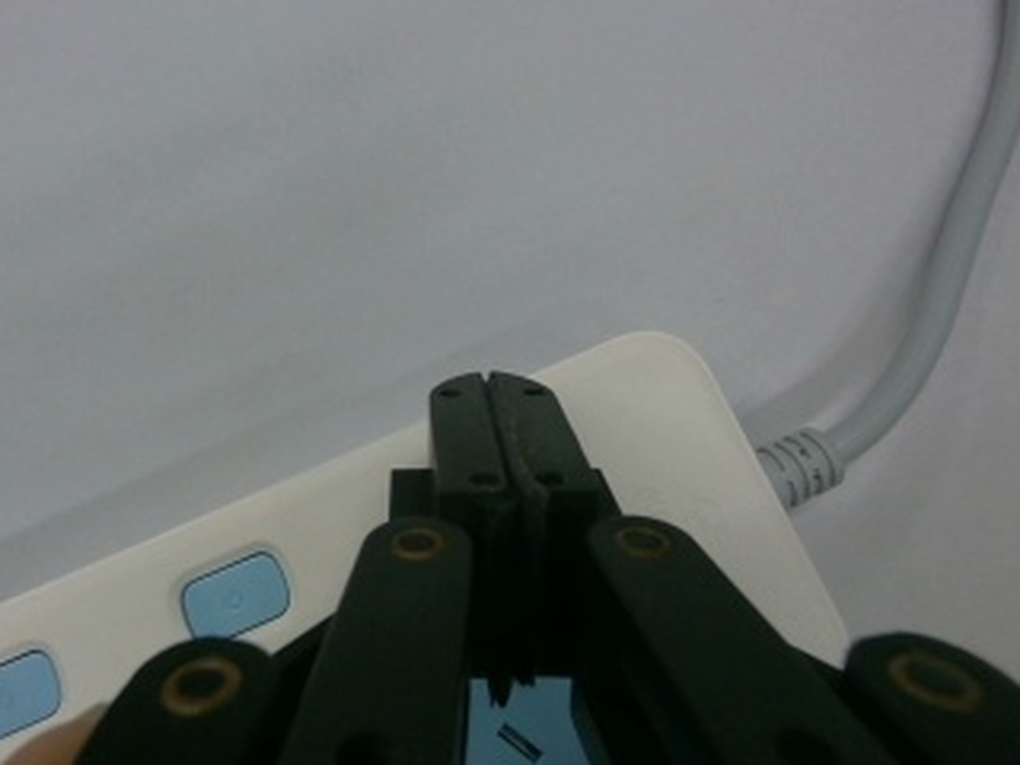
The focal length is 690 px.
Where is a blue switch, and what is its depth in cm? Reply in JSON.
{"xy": [234, 597], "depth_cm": 11.9}
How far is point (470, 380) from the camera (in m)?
0.106
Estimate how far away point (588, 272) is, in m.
0.160
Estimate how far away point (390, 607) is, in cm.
6.1
